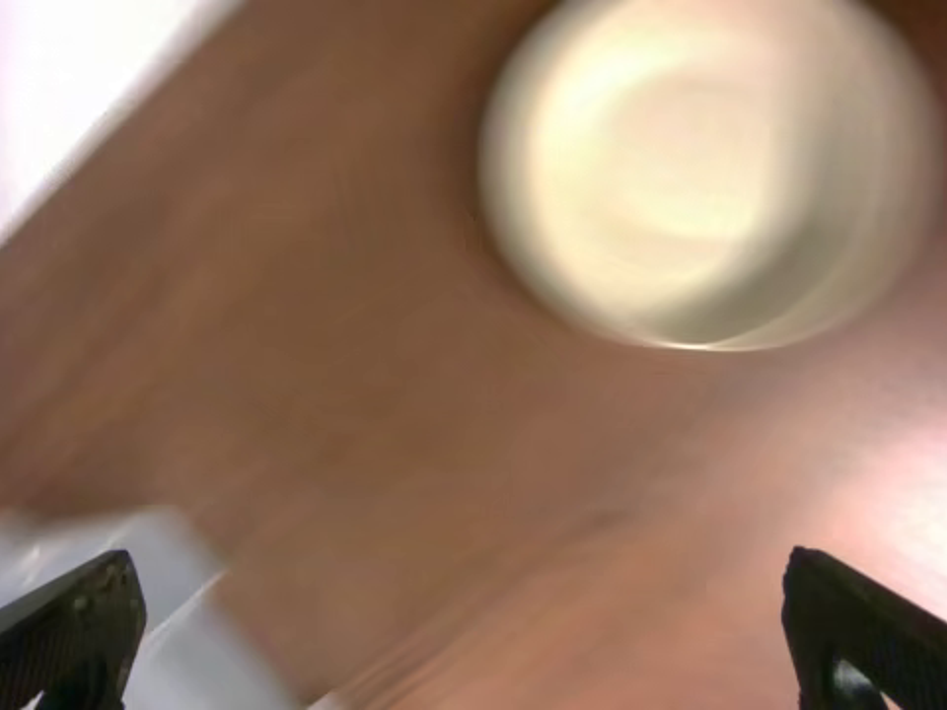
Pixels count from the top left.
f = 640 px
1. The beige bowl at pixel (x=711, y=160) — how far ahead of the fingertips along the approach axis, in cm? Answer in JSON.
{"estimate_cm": 32.1}
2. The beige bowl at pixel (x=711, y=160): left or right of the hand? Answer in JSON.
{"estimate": "right"}
